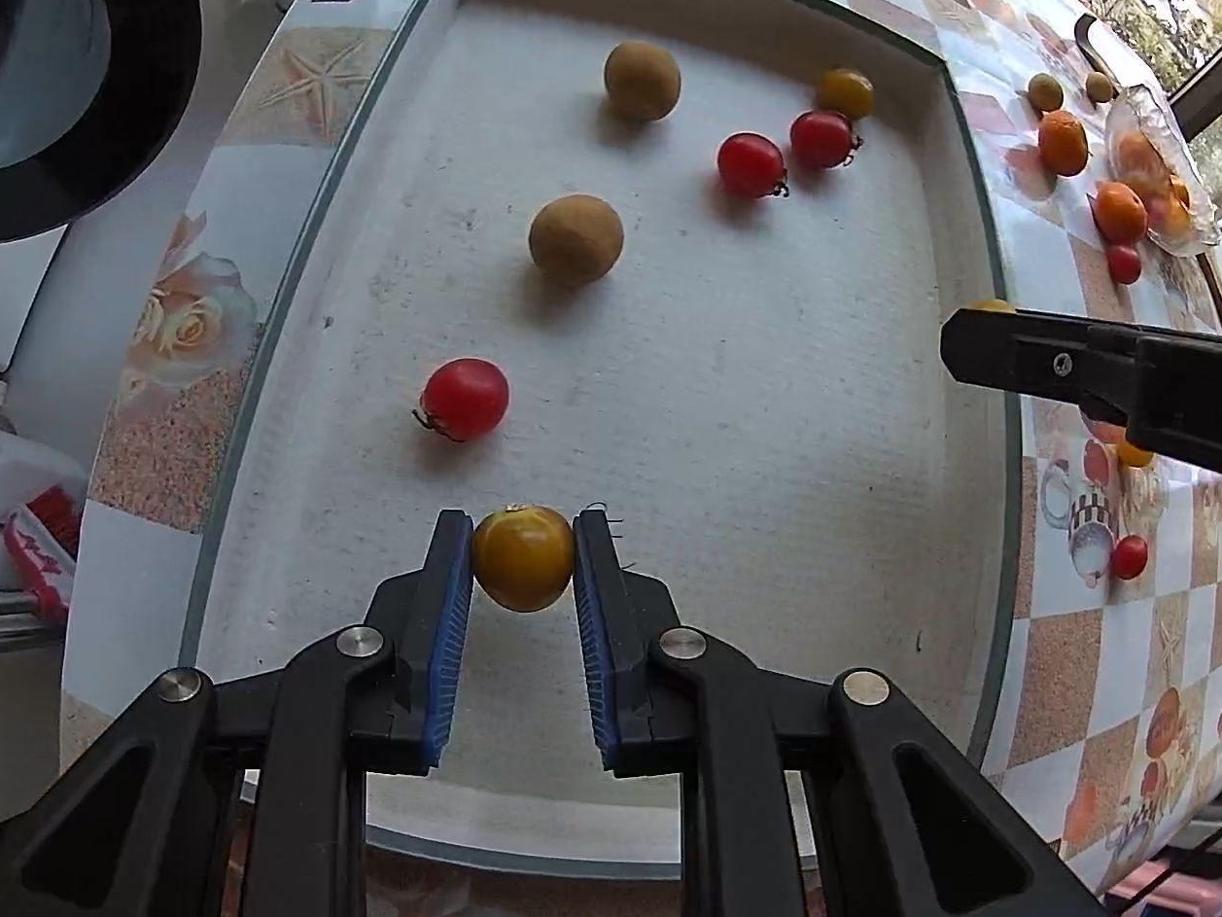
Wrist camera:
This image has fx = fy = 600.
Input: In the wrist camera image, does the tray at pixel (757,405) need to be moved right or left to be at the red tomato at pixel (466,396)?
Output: Left
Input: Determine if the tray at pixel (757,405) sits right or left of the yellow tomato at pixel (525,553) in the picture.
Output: Right
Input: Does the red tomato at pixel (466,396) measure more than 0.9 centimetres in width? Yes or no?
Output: Yes
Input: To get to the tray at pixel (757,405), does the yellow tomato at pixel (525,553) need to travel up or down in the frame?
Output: Up
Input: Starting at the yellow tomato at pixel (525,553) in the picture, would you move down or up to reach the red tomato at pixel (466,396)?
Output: Up
